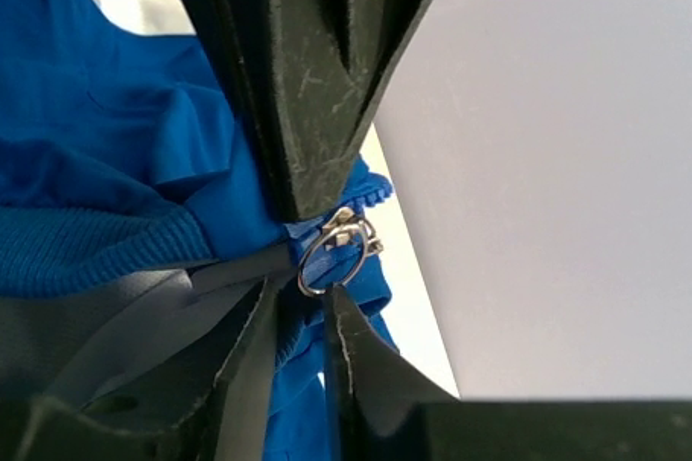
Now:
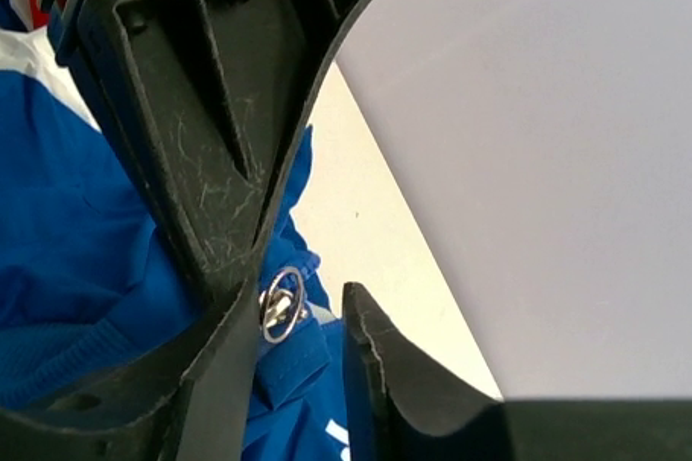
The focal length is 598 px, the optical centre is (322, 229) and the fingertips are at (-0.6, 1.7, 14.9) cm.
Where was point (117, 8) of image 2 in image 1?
out of view
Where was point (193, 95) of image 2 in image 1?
out of view
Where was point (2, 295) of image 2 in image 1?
[26, 171]
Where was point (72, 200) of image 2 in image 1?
[79, 88]
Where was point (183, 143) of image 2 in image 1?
[289, 19]
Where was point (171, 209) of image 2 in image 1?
[271, 91]
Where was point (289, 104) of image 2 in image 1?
[401, 0]
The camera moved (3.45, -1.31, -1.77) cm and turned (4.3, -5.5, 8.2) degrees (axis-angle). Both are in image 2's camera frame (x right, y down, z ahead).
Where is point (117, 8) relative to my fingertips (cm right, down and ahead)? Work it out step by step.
Same point in image 1: out of view, so can't triangulate
Depth ≈ 13.0 cm
Right of the camera = (x − centre x) × depth ÷ focal length = (117 − 322) × 13.0 ÷ 598 = -4.5 cm
Down from the camera = (y − centre y) × depth ÷ focal length = (8 − 229) × 13.0 ÷ 598 = -4.8 cm
Offset = (right, down, depth) − fingertips = (-4.5, -4.8, 13.0) − (-0.6, 1.7, 14.9) = (-3.9, -6.5, -1.9) cm
Is that point where the fingertips would close? no
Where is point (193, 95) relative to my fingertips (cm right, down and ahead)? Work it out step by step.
Same point in image 1: out of view, so can't triangulate
Depth ≈ 14.9 cm
Right of the camera = (x − centre x) × depth ÷ focal length = (193 − 322) × 14.9 ÷ 598 = -3.2 cm
Down from the camera = (y − centre y) × depth ÷ focal length = (95 − 229) × 14.9 ÷ 598 = -3.3 cm
Offset = (right, down, depth) − fingertips = (-3.2, -3.3, 14.9) − (-0.6, 1.7, 14.9) = (-2.6, -5.0, 0.0) cm
Is that point where the fingertips would close? no
